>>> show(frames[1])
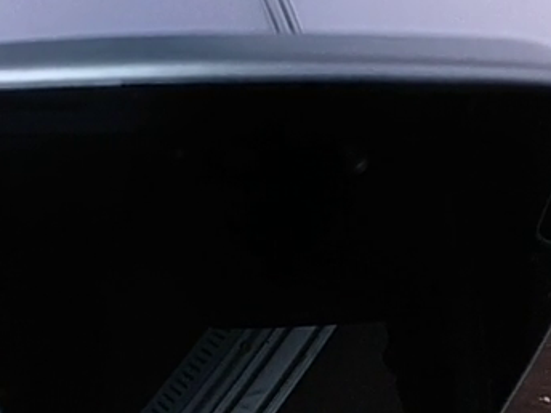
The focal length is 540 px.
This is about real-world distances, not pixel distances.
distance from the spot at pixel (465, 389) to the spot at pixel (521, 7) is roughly twenty-three inches
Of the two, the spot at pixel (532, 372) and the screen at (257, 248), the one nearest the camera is the screen at (257, 248).
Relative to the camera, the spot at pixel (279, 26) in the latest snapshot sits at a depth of thirty-one inches.
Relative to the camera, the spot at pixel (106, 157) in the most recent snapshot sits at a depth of two inches.
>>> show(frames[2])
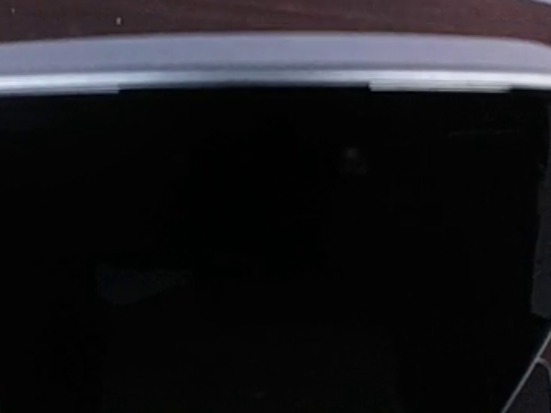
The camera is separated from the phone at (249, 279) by two inches.
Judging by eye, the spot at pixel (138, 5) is nineteen inches from the camera.
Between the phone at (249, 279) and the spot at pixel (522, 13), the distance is twenty-three inches.
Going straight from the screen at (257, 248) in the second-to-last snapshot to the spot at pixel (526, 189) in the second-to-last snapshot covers one inch.
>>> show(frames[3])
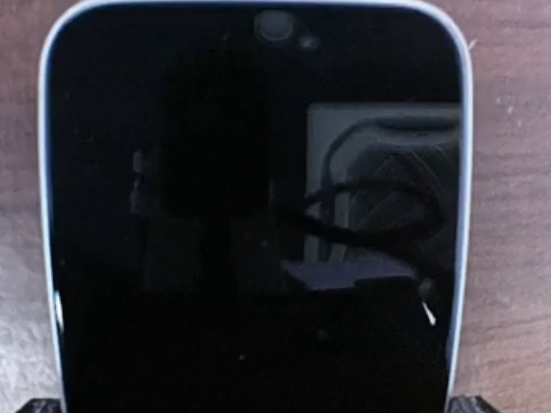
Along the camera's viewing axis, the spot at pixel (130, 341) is three inches out.
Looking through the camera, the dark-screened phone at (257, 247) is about three inches away.
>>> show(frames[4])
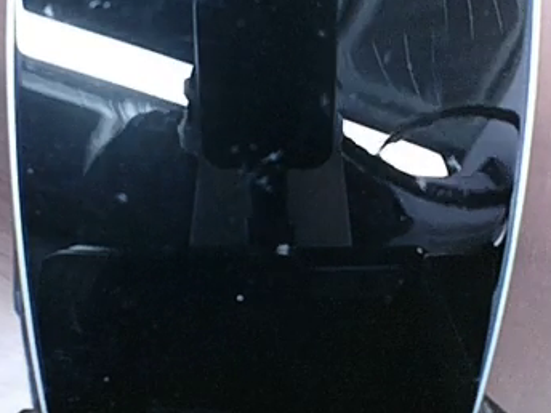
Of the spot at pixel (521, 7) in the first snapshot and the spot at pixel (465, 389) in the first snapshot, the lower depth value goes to the spot at pixel (465, 389) in the first snapshot.
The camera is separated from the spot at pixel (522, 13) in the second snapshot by twenty-one inches.
